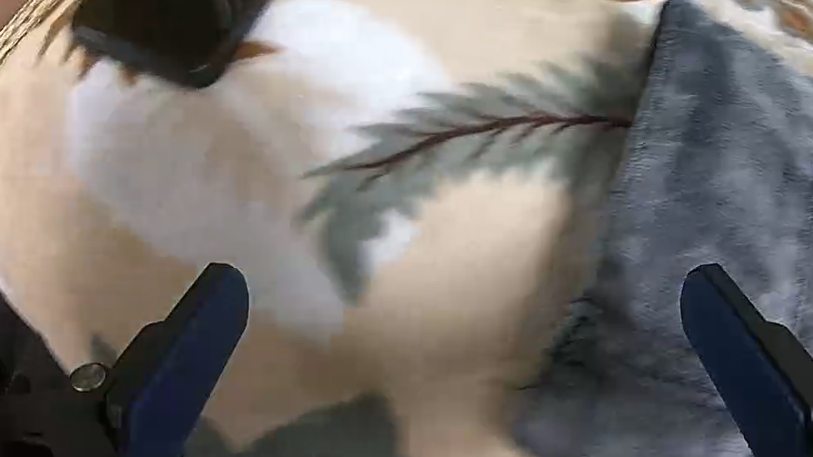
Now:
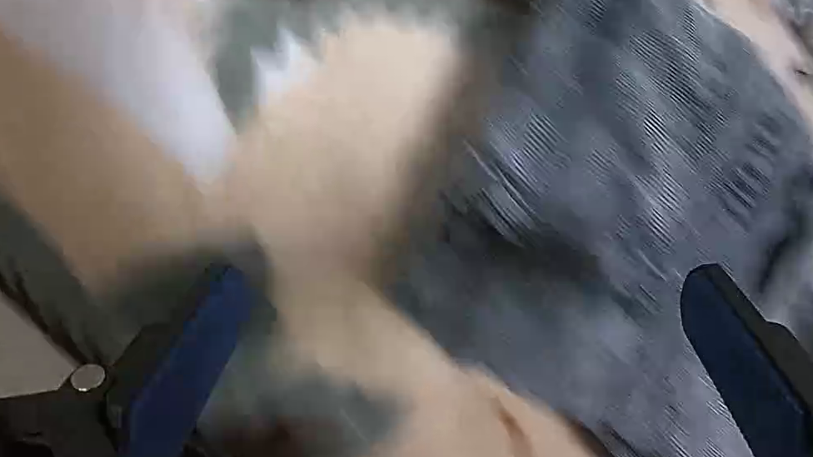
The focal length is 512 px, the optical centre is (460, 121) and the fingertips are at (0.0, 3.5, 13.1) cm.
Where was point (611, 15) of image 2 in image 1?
[702, 118]
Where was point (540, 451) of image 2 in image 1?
out of view
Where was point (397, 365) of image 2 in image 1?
out of view
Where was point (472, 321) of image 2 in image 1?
[588, 454]
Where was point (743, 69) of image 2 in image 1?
out of view
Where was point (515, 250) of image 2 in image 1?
[623, 384]
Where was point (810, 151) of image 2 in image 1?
out of view
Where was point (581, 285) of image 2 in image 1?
[691, 407]
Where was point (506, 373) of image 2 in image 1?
out of view
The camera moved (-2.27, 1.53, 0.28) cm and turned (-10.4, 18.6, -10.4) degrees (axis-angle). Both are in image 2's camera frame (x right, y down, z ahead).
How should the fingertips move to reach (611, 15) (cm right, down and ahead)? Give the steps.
Same point in image 1: (702, 118)
Lens distortion: too large to triangulate
Depth by eye ~ 16.1 cm
Right of the camera ~ 5.0 cm
Down from the camera ~ -3.5 cm
From the fingertips = (right, down, depth) - fingertips = (5.0, -3.5, 16.1) - (0.0, 3.5, 13.1) = (5.0, -7.0, 3.0) cm
Between the fingers? no
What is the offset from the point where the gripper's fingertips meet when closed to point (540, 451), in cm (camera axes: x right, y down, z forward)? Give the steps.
Same point in image 1: out of view, so can't triangulate
Depth by eye ~ 14.4 cm
Right of the camera ~ 2.7 cm
Down from the camera ~ 11.1 cm
From the fingertips = (right, down, depth) - fingertips = (2.7, 11.1, 14.4) - (0.0, 3.5, 13.1) = (2.7, 7.6, 1.3) cm
Between the fingers? no
